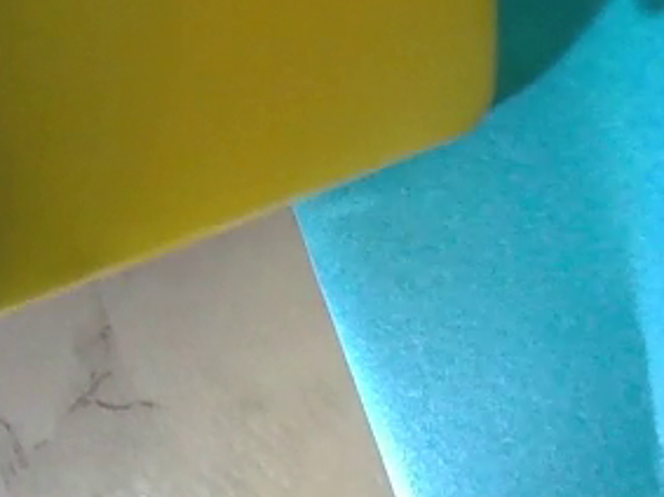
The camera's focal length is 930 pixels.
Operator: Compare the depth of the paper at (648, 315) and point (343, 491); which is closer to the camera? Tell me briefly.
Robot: It looks like the paper at (648, 315) is nearer.
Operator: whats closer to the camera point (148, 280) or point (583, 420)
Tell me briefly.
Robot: Point (583, 420) is nearer the lens.
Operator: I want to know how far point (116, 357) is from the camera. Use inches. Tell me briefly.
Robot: Estimated at 5.1 in.
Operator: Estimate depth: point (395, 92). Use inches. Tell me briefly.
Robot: Approximately 2.4 in.
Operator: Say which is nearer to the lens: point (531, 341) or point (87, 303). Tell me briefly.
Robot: Point (531, 341) is in front.
